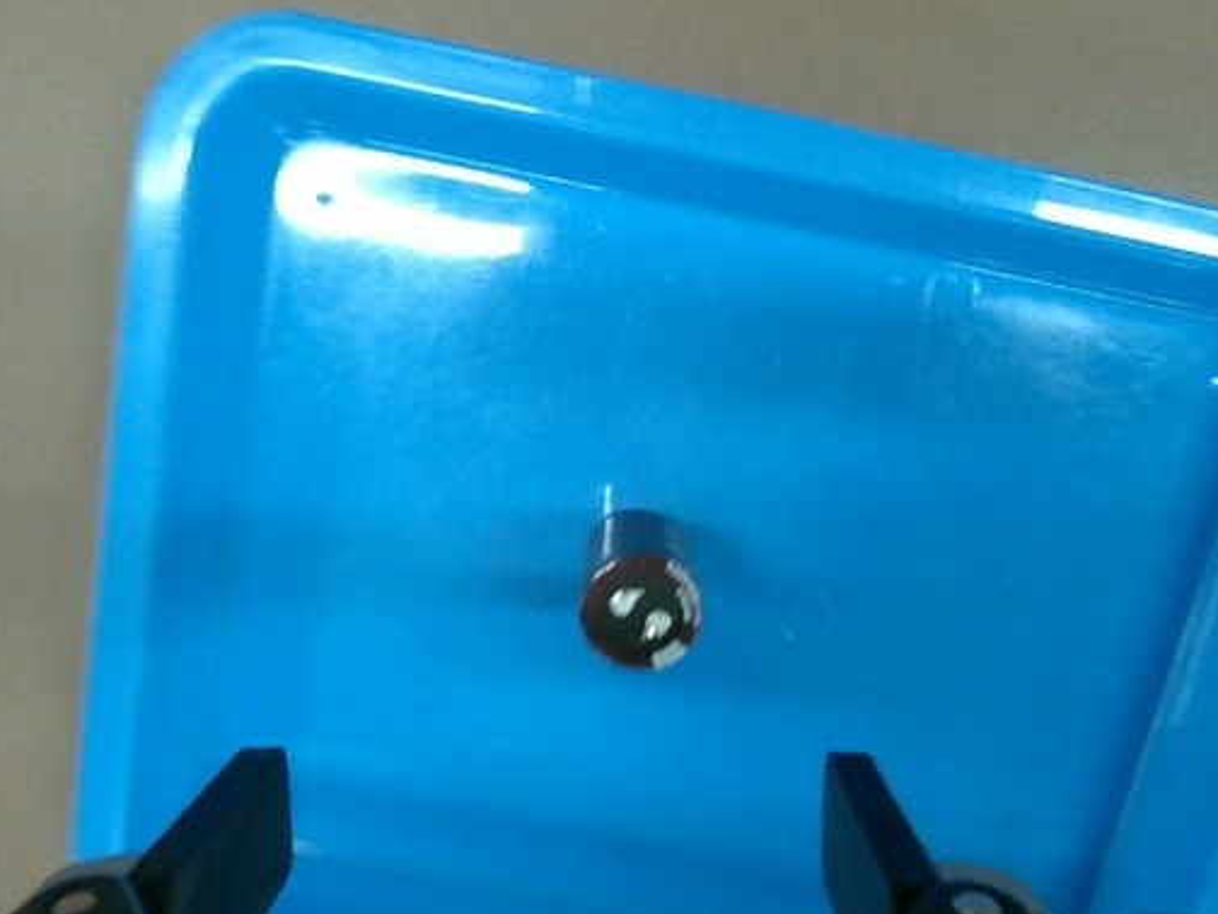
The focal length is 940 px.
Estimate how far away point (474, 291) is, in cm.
25.9
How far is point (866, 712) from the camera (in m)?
0.284
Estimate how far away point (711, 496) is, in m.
0.271
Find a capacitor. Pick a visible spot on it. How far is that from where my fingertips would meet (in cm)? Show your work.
Where the fingertips would meet: pixel (555, 807), depth ~ 16.4 cm
Capacitor: pixel (641, 605), depth ~ 22.8 cm
Forward = object depth - fingertip depth = 22.8 - 16.4 = 6.4 cm
Right of the fingertips ~ 1.7 cm
Down from the fingertips ~ -2.5 cm
Straight-line distance = sqrt(forward**2 + right**2 + down**2) = sqrt(6.4**2 + 1.7**2 + (-2.5)**2) = 7.1 cm
